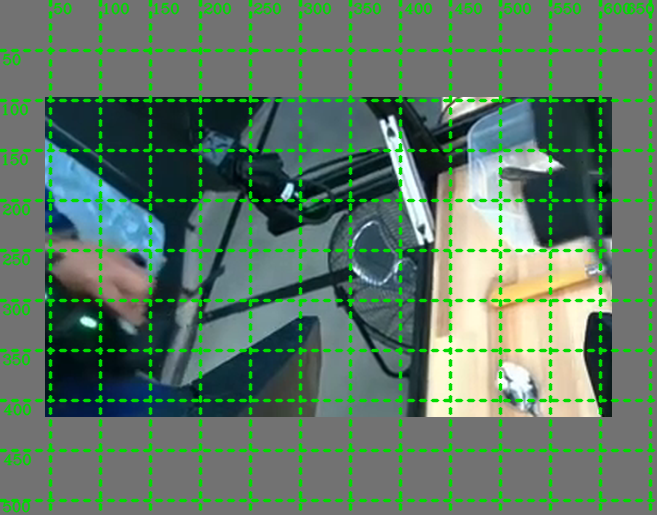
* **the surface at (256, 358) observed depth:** 0.09 m.
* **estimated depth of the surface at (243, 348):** 2.13 m.
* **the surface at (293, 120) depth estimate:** 3.09 m.
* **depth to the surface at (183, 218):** 3.02 m.
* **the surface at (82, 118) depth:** 2.71 m.
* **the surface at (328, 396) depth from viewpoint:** 1.68 m.
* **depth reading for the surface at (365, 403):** 1.57 m.
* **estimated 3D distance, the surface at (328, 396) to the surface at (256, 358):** 1.65 m.
